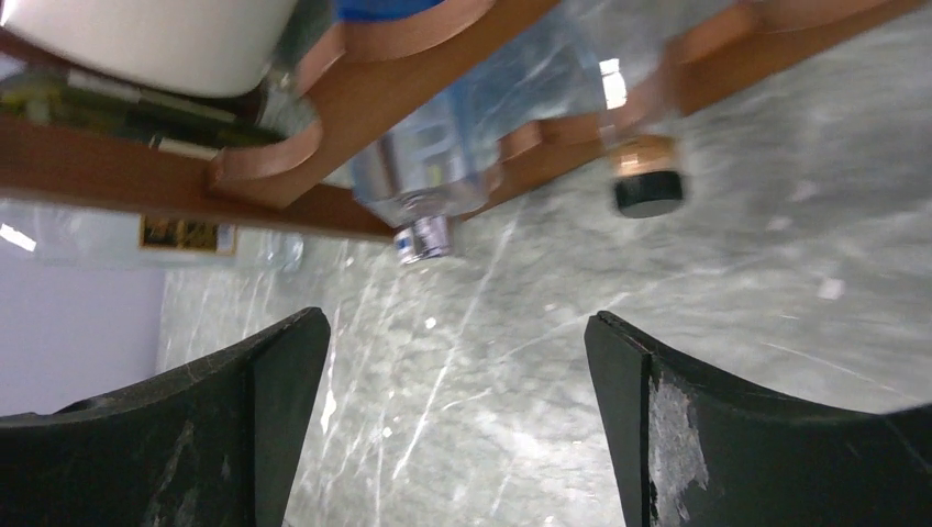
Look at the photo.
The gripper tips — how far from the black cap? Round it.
4 inches
